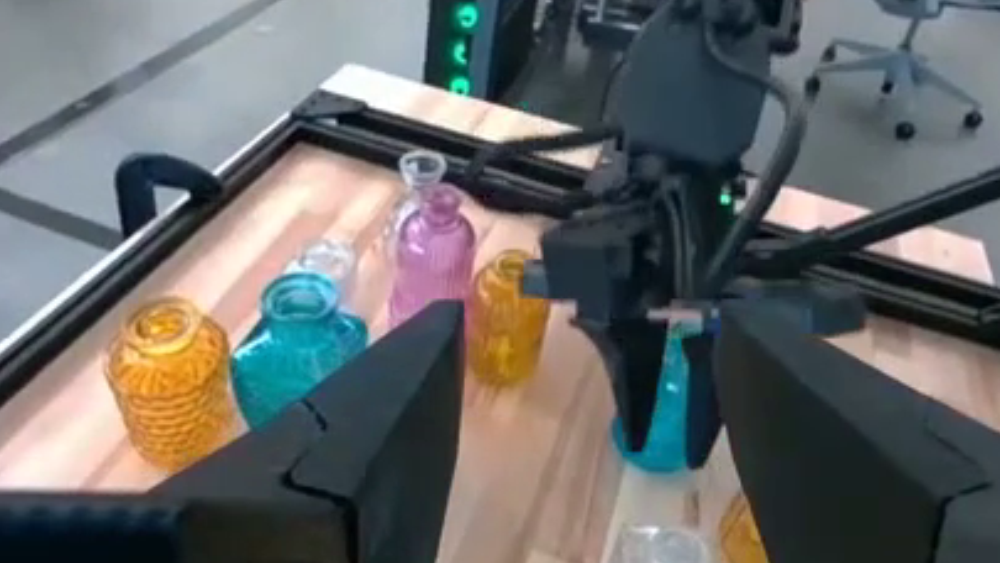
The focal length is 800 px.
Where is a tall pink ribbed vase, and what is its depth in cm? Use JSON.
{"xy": [438, 230], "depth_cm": 59.8}
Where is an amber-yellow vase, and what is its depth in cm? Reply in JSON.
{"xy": [169, 346], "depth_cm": 47.9}
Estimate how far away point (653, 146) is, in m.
0.358
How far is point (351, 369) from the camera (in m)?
0.081
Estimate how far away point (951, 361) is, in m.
0.713
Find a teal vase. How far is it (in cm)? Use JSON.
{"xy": [307, 339], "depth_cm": 48.4}
